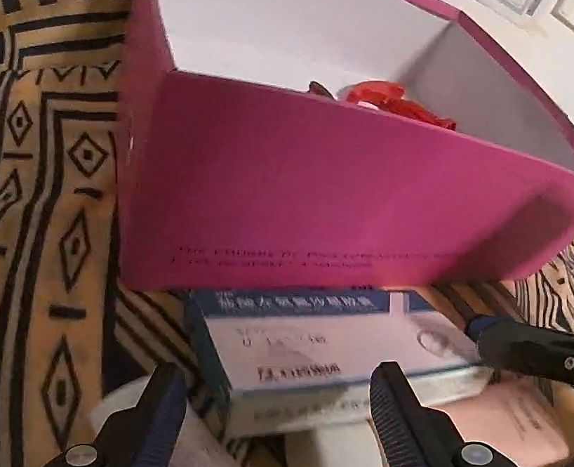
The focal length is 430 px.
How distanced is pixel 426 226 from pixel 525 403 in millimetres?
109

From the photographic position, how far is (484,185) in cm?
17.6

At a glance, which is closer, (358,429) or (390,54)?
(358,429)

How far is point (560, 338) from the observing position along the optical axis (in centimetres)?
14.5

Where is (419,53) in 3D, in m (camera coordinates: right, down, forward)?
(0.132, -0.181, 0.391)

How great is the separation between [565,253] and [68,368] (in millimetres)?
398

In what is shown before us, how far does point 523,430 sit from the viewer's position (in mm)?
171

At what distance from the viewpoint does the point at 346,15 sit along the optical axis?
13.49 inches

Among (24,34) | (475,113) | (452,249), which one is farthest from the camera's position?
(475,113)

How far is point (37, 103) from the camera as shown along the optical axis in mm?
236

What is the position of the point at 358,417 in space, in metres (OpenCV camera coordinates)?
(0.026, 0.064, 0.141)

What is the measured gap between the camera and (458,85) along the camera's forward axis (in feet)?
1.208

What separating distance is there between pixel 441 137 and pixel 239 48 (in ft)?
0.833

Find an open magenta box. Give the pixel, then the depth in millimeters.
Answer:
(333, 203), 161 millimeters

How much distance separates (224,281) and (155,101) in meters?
0.098

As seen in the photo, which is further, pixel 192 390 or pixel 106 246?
pixel 106 246

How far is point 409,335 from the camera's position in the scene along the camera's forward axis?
15.8 centimetres

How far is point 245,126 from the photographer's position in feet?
0.400
